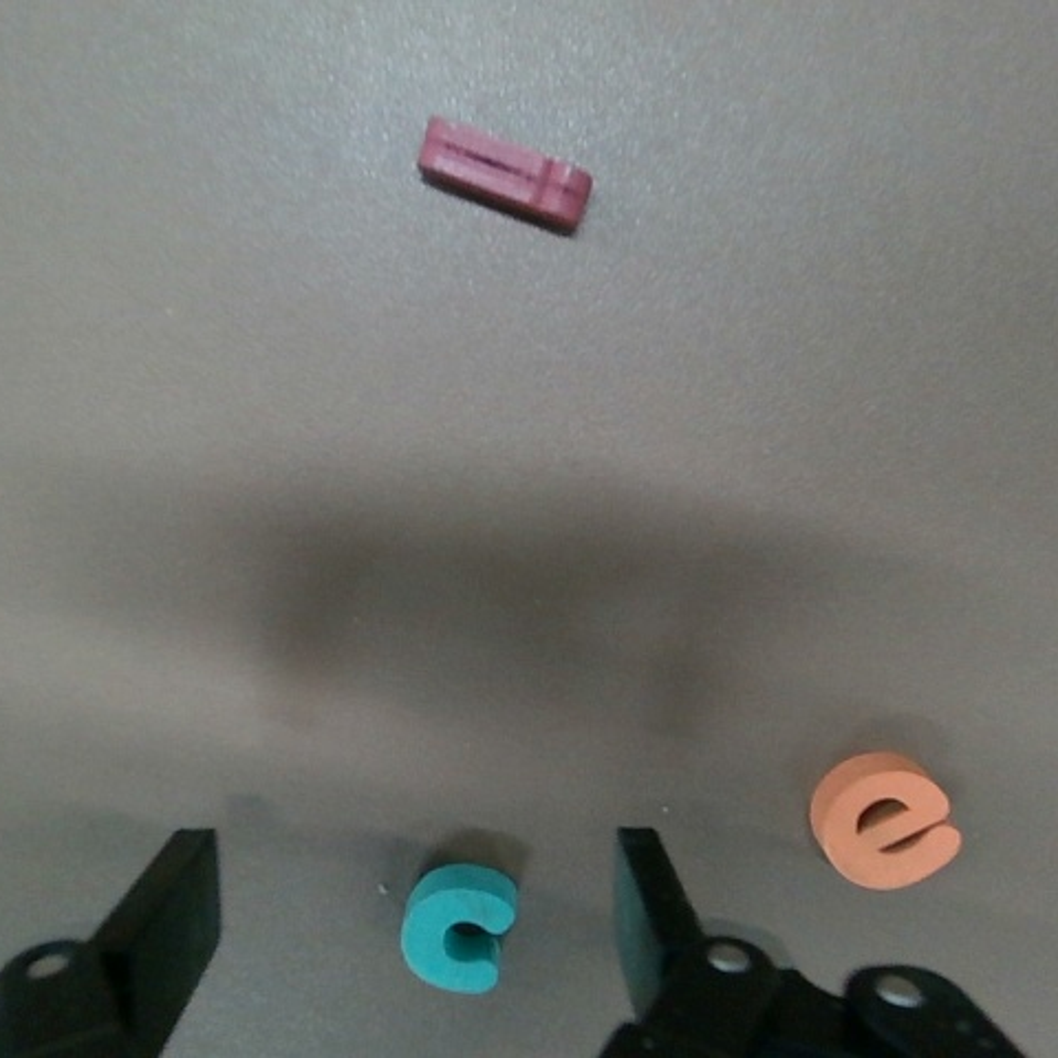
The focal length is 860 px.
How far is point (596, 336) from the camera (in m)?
0.149
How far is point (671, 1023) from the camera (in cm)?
9.2
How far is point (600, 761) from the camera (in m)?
0.168
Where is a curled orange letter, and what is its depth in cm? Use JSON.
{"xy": [882, 825], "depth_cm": 16.2}
